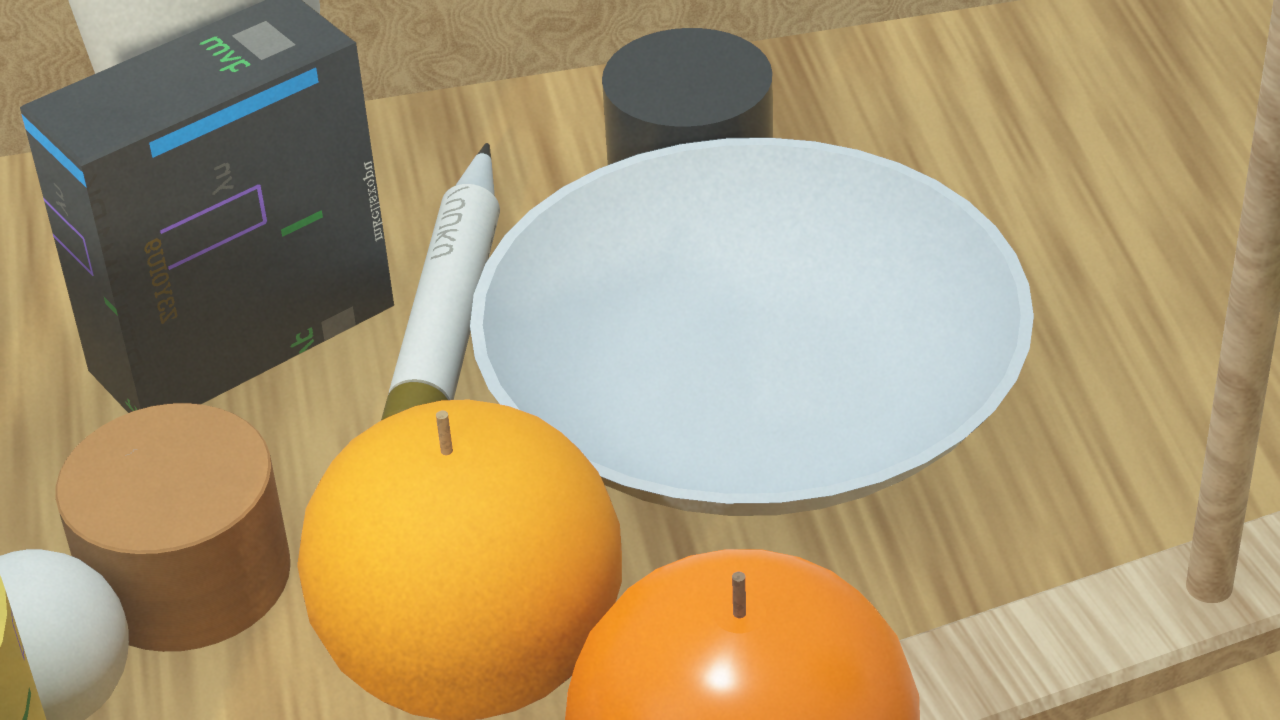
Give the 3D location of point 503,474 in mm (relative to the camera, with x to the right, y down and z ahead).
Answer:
(-28, 23, 499)

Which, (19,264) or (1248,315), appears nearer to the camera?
(1248,315)

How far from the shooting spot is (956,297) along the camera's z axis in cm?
60.5

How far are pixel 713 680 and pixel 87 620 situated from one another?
14.3 cm

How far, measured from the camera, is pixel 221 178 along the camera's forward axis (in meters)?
0.577

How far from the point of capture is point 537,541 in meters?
0.495

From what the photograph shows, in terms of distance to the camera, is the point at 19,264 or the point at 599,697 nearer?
the point at 599,697

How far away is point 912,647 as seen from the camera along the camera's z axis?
526 mm

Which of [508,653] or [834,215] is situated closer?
[508,653]

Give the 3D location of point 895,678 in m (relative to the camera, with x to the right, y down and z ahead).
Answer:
(0.049, 0.061, 0.469)

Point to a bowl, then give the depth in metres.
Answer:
(754, 323), 0.619 metres

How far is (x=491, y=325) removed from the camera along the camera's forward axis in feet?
1.930

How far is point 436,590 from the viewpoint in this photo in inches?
19.28

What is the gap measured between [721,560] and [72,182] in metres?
0.185

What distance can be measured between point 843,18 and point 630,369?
49.5cm

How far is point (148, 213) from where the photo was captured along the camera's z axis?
568 millimetres

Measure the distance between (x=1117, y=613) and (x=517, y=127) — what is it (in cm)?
24.5

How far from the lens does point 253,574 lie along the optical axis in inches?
21.53

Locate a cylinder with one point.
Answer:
(178,522)
